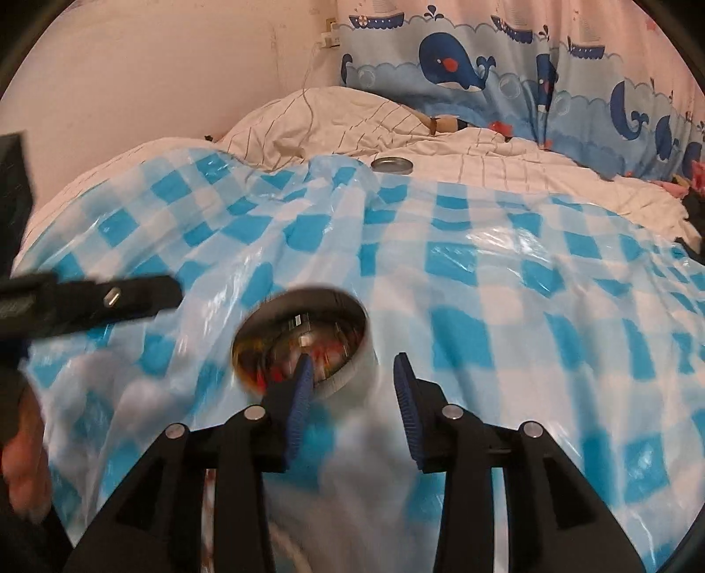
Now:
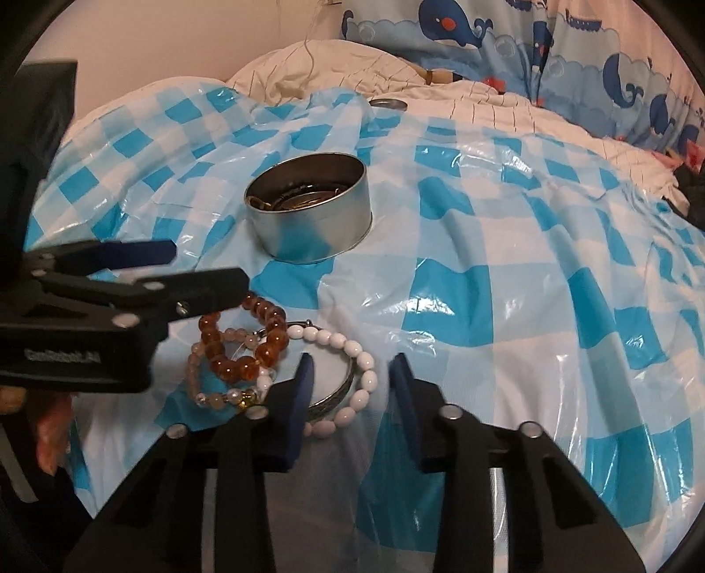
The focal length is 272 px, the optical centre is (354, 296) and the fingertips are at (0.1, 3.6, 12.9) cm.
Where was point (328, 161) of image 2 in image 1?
[326, 294]
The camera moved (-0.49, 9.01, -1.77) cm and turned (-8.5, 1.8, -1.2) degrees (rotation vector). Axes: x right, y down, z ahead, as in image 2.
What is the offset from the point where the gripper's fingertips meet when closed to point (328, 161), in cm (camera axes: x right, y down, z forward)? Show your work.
In image 1: (326, 294)
Lens distortion: too large to triangulate
Depth by eye ≈ 22.5 cm
Right of the camera ≈ -2.3 cm
Down from the camera ≈ -12.3 cm
Offset = (right, down, depth) - fingertips = (-2.3, -12.3, 22.5) - (0.1, 3.6, 12.9) = (-2.4, -15.9, 9.6) cm
Is that point where the fingertips would close? no
